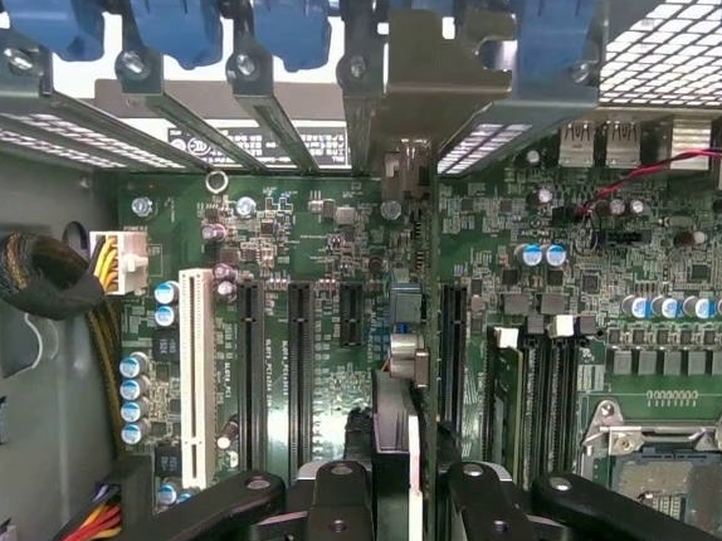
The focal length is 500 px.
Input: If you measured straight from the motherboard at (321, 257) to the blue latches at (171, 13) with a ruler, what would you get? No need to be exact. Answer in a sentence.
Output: From the motherboard at (321, 257) to the blue latches at (171, 13) it is 13 cm.
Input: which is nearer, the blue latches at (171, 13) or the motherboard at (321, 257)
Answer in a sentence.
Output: In this photo, of the blue latches at (171, 13) and the motherboard at (321, 257), the one closer to the camera is the blue latches.
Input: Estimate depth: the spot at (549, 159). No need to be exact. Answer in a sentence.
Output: The distance from the camera to the spot at (549, 159) is 19 cm.
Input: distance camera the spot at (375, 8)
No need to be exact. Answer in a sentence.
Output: The spot at (375, 8) lies at roughly 9 cm from the camera.
